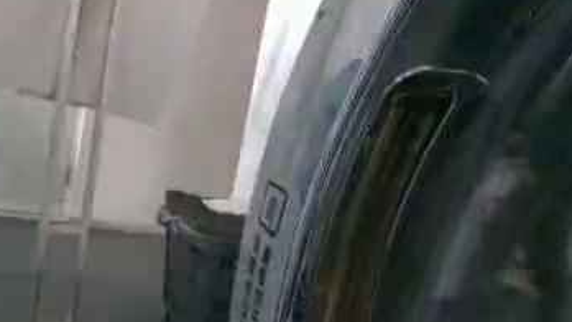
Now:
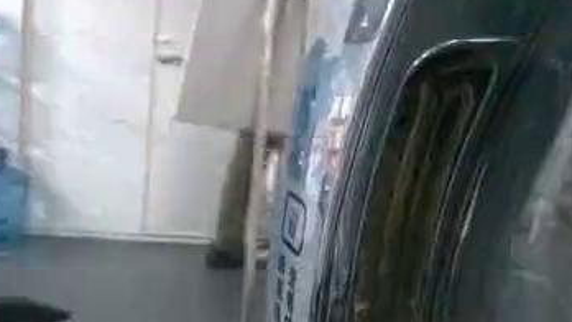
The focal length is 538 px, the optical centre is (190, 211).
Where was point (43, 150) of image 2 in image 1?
out of view
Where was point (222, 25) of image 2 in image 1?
out of view
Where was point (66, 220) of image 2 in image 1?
out of view
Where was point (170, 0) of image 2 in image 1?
out of view
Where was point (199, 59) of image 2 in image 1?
out of view
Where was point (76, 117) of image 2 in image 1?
out of view
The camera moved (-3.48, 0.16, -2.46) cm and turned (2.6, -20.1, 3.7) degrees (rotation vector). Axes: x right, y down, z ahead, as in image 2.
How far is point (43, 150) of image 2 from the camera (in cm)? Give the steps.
In image 1: out of view, so can't triangulate
Depth by eye: about 239.5 cm
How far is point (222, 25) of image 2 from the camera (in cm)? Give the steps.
In image 1: out of view, so can't triangulate
Depth by eye: about 112.4 cm
